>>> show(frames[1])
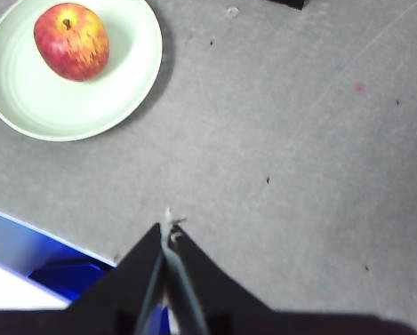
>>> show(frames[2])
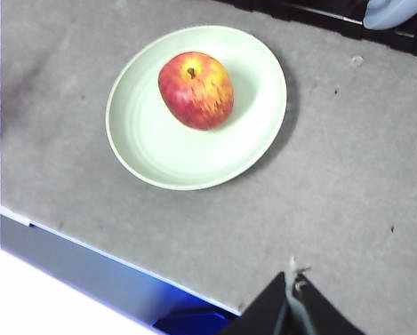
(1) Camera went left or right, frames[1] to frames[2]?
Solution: left
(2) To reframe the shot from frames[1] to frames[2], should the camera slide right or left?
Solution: left
